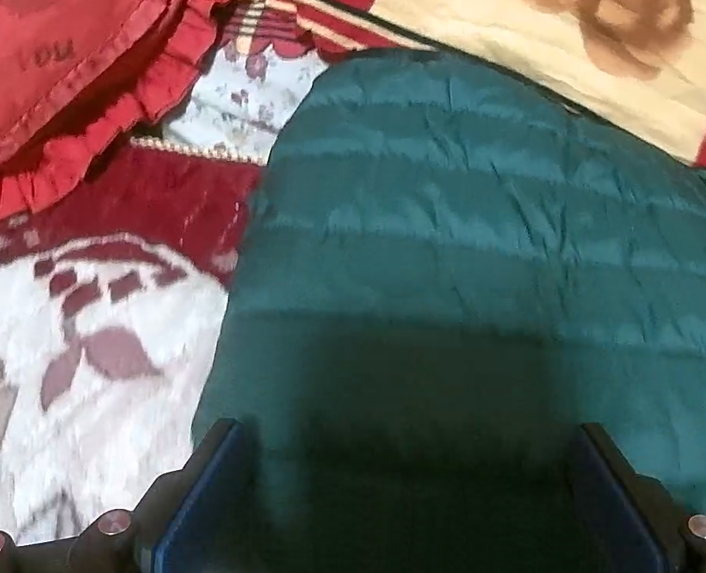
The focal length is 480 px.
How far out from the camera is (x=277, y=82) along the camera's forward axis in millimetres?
334

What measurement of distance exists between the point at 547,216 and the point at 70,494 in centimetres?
23.0

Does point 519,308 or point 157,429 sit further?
point 157,429

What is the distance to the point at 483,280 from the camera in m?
0.15

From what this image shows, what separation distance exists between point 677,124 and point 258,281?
32.4cm

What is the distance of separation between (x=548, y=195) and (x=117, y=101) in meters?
0.32

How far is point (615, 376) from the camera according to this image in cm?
12.5

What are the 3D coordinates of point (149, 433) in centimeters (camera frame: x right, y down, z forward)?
(-9.1, 6.3, 19.0)

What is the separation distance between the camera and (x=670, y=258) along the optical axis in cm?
15.2

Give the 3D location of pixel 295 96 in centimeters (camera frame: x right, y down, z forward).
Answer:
(-4.5, -14.2, 33.5)

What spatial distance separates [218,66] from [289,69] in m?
0.06

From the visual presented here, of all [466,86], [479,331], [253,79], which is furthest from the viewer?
[253,79]

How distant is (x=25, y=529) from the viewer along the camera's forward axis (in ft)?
0.51

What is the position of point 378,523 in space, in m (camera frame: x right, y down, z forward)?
(0.005, 0.061, 0.112)

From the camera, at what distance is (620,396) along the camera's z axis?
4.75 inches

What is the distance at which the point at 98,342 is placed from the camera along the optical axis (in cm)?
23.6

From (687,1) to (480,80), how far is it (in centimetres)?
23.4

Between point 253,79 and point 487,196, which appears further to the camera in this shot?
point 253,79

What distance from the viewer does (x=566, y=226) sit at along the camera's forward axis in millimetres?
164

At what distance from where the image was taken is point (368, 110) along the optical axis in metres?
0.21

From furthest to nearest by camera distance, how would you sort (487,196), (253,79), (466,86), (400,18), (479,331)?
(253,79) → (400,18) → (466,86) → (487,196) → (479,331)

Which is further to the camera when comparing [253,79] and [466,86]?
[253,79]

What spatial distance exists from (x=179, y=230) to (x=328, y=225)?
0.18 meters
